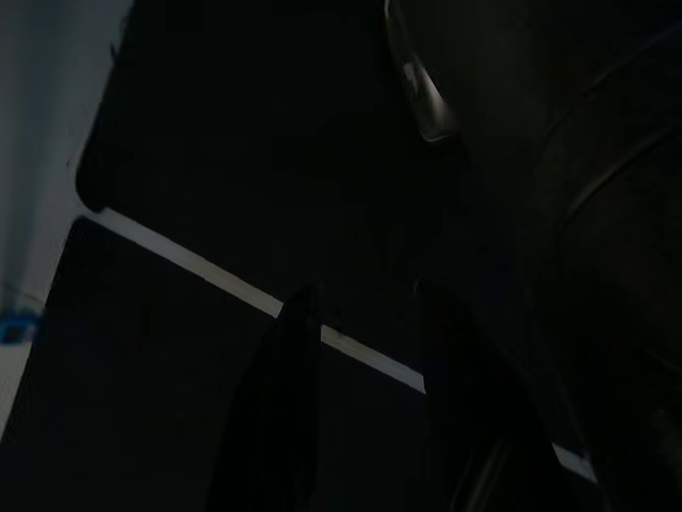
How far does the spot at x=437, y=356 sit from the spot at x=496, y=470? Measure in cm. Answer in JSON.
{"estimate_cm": 2.2}

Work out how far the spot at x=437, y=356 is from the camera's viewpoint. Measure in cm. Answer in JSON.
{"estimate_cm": 7.9}

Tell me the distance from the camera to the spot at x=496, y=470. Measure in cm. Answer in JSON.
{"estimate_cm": 6.3}

